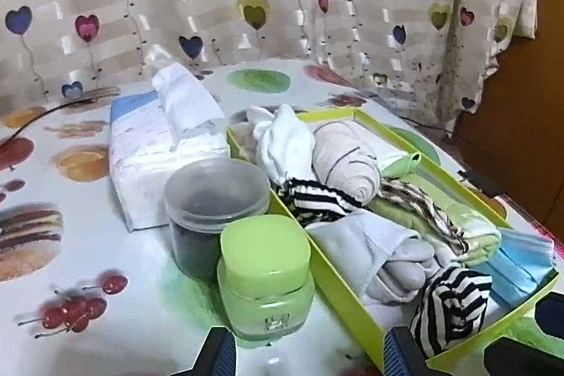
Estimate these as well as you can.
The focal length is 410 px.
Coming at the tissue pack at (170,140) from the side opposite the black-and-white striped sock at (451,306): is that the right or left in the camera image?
Left.
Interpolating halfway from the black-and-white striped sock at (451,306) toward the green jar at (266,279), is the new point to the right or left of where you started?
Left.
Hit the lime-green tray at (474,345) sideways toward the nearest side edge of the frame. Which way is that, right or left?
Right.
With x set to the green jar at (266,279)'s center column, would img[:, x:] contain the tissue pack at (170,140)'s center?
No.
